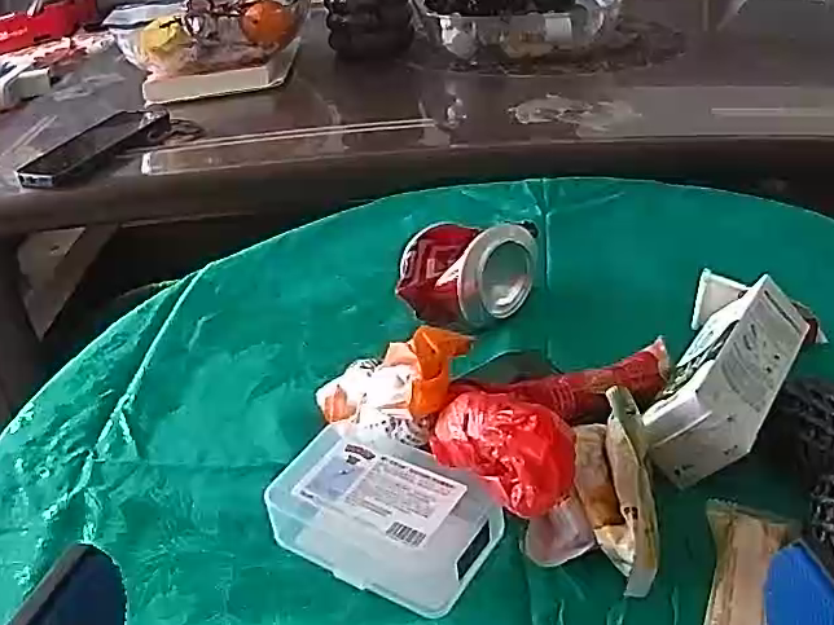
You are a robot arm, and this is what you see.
From the camera's own point of view, is the white carton at (x=718, y=397) toward its left or right? Return JSON. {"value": "right"}
Which half of the photo should I crop off to remove the white carton at (x=718, y=397), left or right? Return JSON. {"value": "right"}
